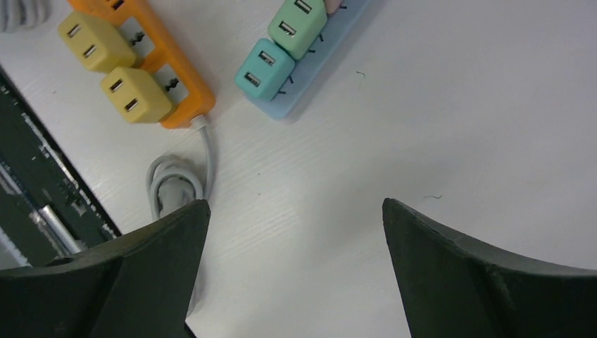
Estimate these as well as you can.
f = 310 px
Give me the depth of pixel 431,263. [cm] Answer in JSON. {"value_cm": 9.4}
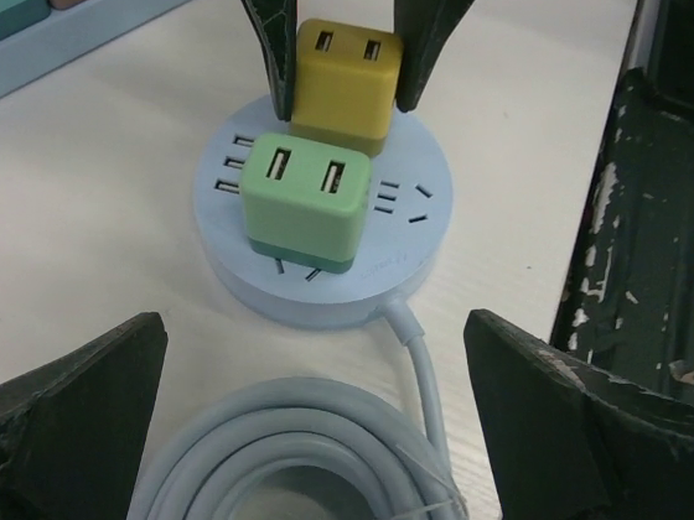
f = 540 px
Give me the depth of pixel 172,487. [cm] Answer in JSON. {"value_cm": 17.1}
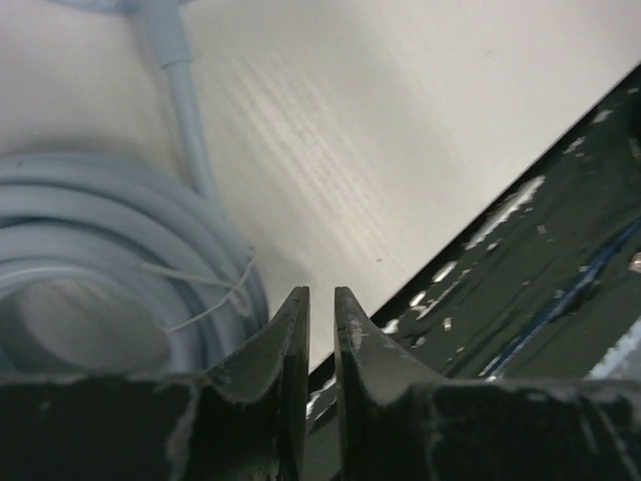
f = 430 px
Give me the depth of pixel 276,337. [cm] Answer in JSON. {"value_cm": 9.8}
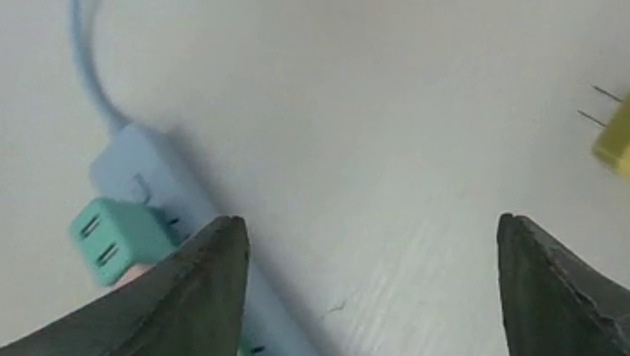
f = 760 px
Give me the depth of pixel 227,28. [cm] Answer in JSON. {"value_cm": 44.8}
